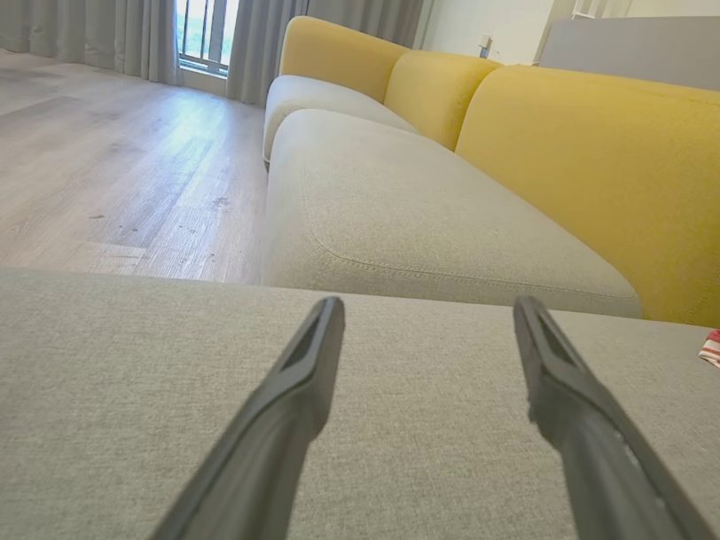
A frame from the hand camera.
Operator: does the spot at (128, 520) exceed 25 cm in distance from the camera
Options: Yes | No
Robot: No
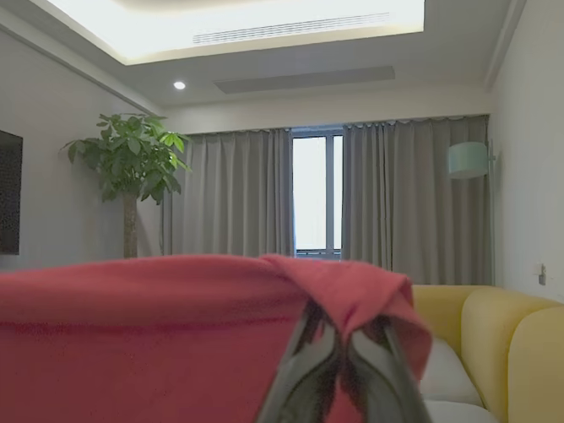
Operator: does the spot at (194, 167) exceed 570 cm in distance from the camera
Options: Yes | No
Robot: No
